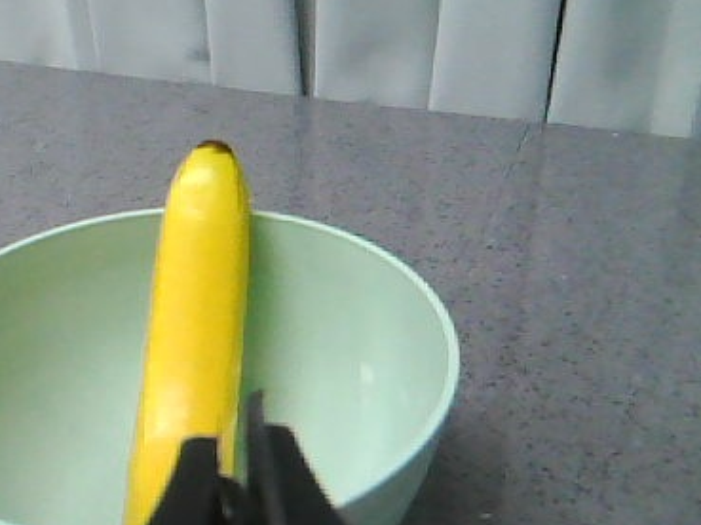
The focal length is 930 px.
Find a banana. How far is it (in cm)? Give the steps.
Pixel: (200, 278)
Edge pixels: (146, 336), (241, 346)
Apparent span = √((241 − 146)² + (346 − 336)²) = 96 px
Actual span ≈ 3.7 cm
Distance = focal length × actual span / apparent span = 930 × 3.7 / 96 = 35.8 cm
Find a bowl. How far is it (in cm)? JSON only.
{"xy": [14, 366], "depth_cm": 39.1}
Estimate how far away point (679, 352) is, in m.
0.469
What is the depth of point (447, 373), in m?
0.303
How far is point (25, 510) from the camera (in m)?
0.361
